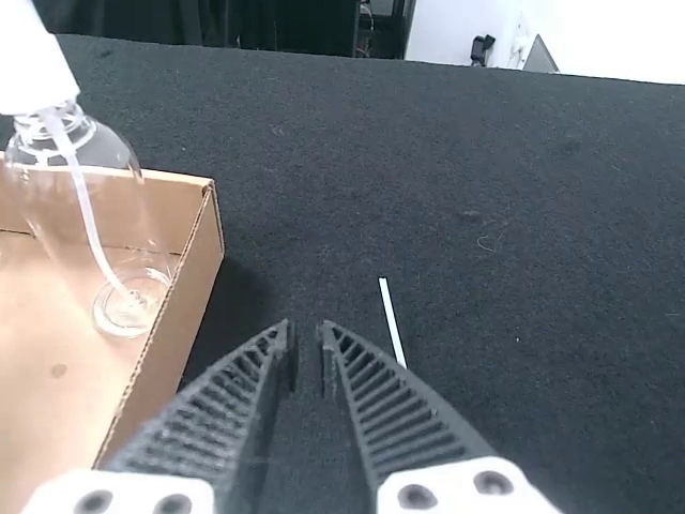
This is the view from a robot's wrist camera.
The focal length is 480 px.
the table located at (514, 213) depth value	313 mm
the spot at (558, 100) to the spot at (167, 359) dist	360 mm
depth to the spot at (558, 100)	396 mm
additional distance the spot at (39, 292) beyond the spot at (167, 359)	50 mm
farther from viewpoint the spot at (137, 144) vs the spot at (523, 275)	the spot at (137, 144)
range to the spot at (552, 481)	203 mm
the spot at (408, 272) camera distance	281 mm
